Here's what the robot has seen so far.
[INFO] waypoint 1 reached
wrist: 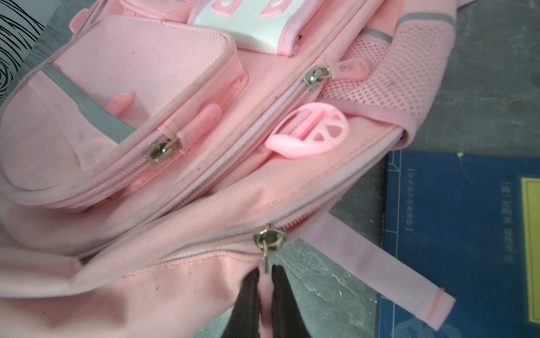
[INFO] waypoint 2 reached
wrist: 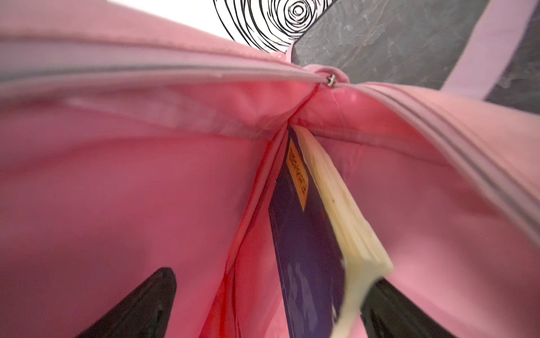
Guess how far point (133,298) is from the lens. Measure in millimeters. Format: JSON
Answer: {"value_mm": 71}
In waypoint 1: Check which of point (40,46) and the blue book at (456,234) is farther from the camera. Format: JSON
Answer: {"value": "point (40,46)"}
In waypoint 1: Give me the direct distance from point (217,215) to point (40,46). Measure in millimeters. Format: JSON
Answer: {"value_mm": 586}
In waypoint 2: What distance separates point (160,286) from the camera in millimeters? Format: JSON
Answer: {"value_mm": 82}
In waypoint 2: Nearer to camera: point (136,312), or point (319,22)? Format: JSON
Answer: {"value": "point (136,312)"}
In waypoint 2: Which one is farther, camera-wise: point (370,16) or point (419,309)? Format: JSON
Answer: {"value": "point (370,16)"}
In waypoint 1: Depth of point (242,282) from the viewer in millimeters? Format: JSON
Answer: {"value_mm": 82}
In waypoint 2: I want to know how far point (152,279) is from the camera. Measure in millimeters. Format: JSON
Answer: {"value_mm": 82}
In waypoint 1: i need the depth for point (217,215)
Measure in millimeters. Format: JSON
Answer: {"value_mm": 78}
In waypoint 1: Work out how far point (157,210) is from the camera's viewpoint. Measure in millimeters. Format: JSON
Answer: {"value_mm": 87}
